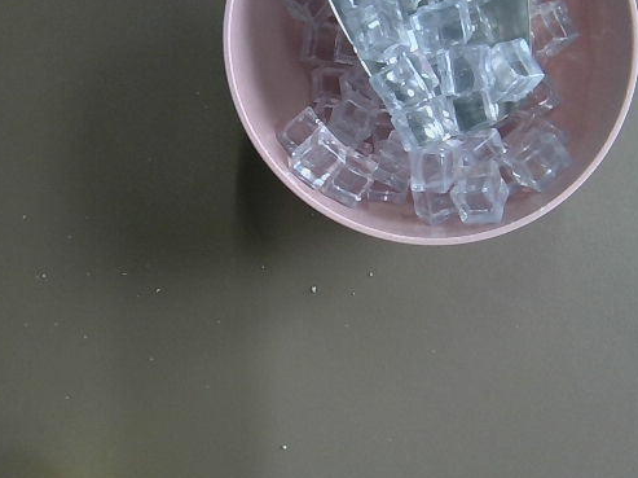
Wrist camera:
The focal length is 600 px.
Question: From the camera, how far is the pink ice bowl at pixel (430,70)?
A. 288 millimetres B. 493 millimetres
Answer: A. 288 millimetres

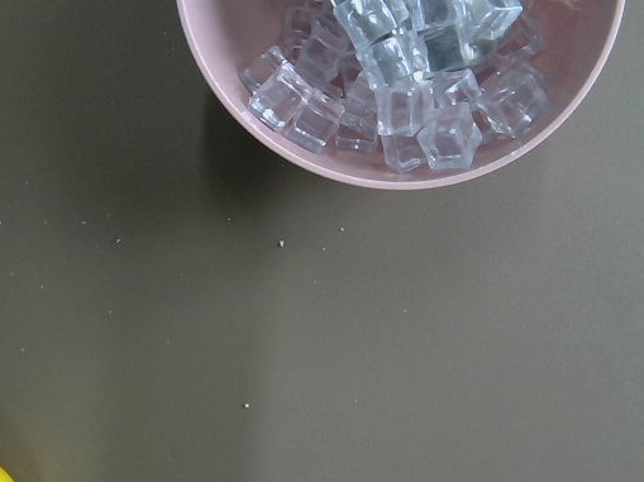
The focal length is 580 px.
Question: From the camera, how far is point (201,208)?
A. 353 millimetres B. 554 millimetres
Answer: A. 353 millimetres

